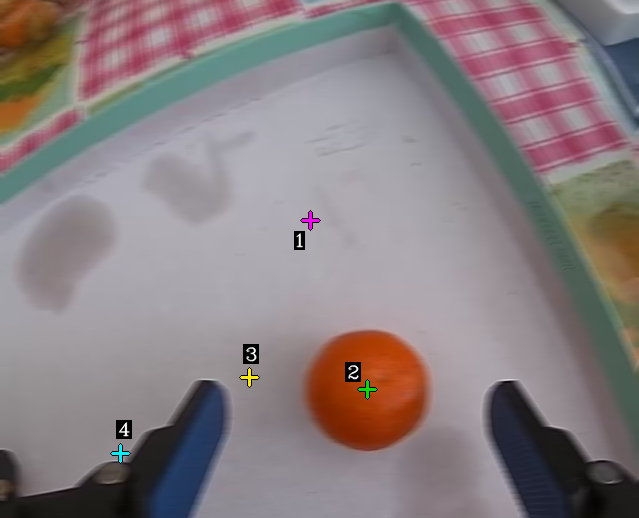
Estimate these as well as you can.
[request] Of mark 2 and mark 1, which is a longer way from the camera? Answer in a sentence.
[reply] Mark 1 is deeper.
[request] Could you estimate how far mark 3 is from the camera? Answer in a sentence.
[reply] That's 5.7 in.
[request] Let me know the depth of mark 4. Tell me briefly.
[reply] 5.5 in, roughly.
